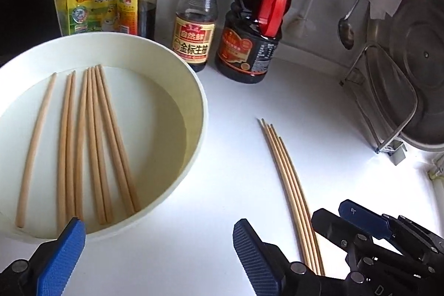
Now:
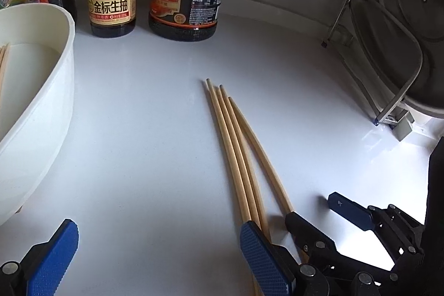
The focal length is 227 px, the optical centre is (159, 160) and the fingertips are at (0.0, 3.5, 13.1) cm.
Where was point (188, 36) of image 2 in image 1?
[245, 79]
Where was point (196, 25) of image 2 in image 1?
[256, 72]
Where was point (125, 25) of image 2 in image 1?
[201, 64]
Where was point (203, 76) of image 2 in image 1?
[258, 116]
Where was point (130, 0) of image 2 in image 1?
[209, 46]
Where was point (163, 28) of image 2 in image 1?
[227, 69]
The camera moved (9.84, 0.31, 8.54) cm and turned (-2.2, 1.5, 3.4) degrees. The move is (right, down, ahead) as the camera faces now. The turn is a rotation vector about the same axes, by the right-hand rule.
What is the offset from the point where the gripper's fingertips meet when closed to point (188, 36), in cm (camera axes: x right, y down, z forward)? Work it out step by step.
Match in image 1: (245, 79)
Lens distortion: too large to triangulate
Depth ~ 27.2 cm
Right of the camera ~ 3.9 cm
Down from the camera ~ -16.8 cm
Offset = (right, down, depth) - fingertips = (3.9, -16.8, 27.2) - (0.0, 3.5, 13.1) = (3.9, -20.3, 14.1) cm
Between the fingers? no
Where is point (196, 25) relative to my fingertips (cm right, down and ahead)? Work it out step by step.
Match in image 1: (256, 72)
Lens distortion: too large to triangulate
Depth ~ 25.7 cm
Right of the camera ~ 4.9 cm
Down from the camera ~ -17.8 cm
Offset = (right, down, depth) - fingertips = (4.9, -17.8, 25.7) - (0.0, 3.5, 13.1) = (4.9, -21.3, 12.6) cm
Between the fingers? no
